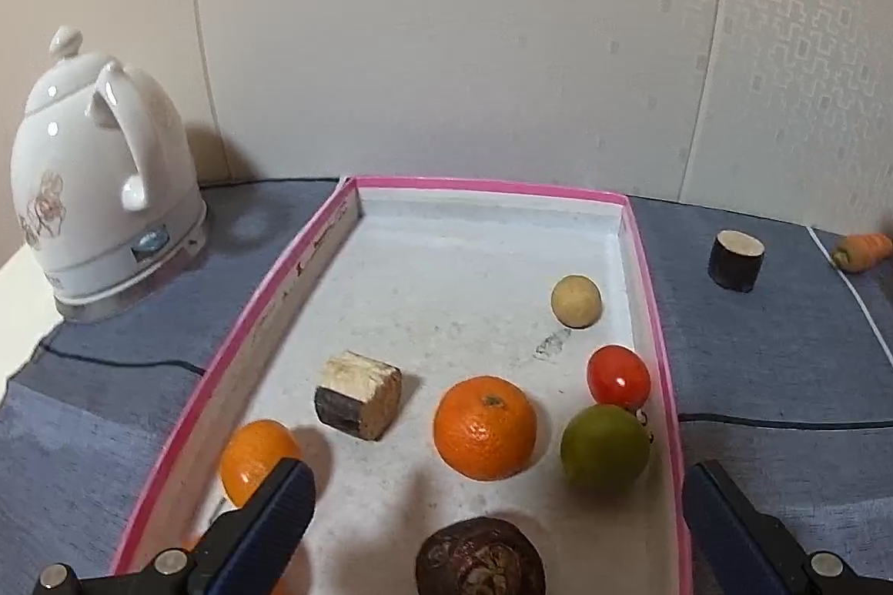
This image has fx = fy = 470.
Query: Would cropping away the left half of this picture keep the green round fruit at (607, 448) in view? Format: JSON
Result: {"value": "yes"}
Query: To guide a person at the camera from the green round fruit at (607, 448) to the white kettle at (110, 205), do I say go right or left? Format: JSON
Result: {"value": "left"}
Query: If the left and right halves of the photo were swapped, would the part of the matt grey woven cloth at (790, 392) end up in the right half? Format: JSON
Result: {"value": "no"}
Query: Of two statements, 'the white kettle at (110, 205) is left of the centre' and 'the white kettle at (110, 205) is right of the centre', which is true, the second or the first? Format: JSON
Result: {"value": "the first"}
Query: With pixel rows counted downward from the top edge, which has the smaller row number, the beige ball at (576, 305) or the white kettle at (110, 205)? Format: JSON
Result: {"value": "the white kettle"}
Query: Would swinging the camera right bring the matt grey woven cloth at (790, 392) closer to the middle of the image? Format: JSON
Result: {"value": "yes"}
